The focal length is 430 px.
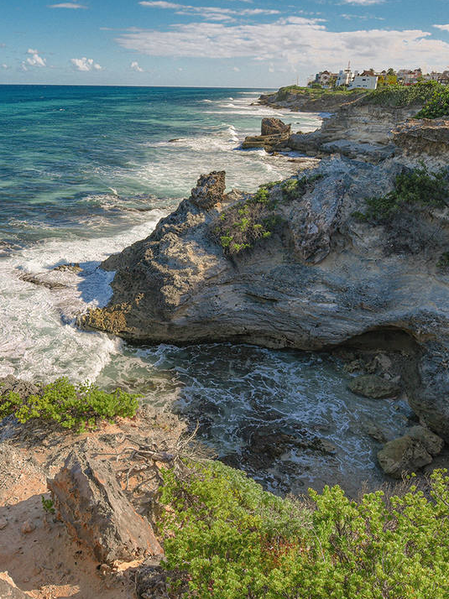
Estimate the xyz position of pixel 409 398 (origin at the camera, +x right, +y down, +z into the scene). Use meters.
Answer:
(5.75, 3.07, 13.37)

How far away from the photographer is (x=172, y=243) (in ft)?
58.4

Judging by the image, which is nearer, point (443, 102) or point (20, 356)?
point (20, 356)

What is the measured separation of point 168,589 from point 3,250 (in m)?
21.6

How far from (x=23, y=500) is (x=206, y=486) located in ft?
12.8

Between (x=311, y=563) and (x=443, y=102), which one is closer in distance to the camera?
(x=311, y=563)

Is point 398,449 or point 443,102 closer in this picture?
point 398,449

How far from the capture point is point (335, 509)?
6235mm

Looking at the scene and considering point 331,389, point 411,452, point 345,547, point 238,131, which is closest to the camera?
point 345,547

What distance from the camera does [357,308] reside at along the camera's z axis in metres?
14.9

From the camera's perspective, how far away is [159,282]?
16.9m

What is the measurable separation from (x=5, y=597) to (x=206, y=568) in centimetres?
251

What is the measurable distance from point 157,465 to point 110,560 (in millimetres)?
2712

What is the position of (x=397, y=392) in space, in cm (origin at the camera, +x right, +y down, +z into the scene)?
(569, 305, 1413)

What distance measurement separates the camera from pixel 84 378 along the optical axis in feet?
47.7

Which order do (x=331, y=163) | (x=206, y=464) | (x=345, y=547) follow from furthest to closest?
(x=331, y=163)
(x=206, y=464)
(x=345, y=547)

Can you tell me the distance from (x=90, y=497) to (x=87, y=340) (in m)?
9.78

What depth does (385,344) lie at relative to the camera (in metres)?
15.4

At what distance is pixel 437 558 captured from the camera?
5538 mm

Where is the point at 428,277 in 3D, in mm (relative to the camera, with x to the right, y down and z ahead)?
(6853, -748, 14416)

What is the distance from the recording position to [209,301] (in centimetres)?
1646

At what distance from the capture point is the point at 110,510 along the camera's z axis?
7.22 meters

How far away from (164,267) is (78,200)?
19.2 metres
